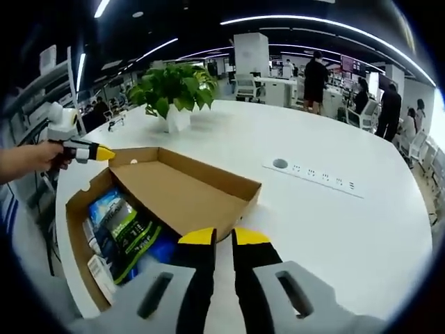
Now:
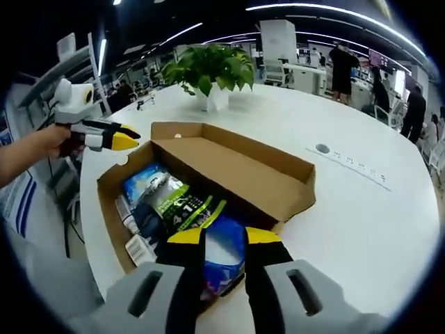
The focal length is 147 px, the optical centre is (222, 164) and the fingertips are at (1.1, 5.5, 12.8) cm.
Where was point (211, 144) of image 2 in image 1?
[165, 168]
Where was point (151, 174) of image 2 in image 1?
[111, 199]
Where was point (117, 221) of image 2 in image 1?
[84, 242]
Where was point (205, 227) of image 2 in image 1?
[144, 251]
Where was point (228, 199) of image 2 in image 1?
[162, 226]
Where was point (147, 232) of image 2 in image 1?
[105, 252]
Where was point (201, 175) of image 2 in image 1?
[141, 203]
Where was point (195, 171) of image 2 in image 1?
[137, 199]
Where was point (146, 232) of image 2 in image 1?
[104, 253]
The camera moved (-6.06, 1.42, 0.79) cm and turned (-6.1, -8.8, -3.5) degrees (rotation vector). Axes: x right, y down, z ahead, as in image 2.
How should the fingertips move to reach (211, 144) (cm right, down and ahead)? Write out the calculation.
Match in image 1: (165, 168)
Lens distortion: too large to triangulate
Estimated depth ≈ 35.1 cm
Right of the camera ≈ -2.9 cm
Down from the camera ≈ -4.9 cm
Offset = (right, down, depth) − fingertips = (-2.9, -4.9, 35.1) − (1.1, 5.5, 12.8) = (-4.0, -10.4, 22.3) cm
Would the fingertips close on that exact spot? no
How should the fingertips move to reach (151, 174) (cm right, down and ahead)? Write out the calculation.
Match in image 1: (111, 199)
Lens distortion: too large to triangulate
Estimated depth ≈ 29.3 cm
Right of the camera ≈ -15.6 cm
Down from the camera ≈ 2.1 cm
Offset = (right, down, depth) − fingertips = (-15.6, 2.1, 29.3) − (1.1, 5.5, 12.8) = (-16.7, -3.4, 16.5) cm
Would the fingertips close on that exact spot? no
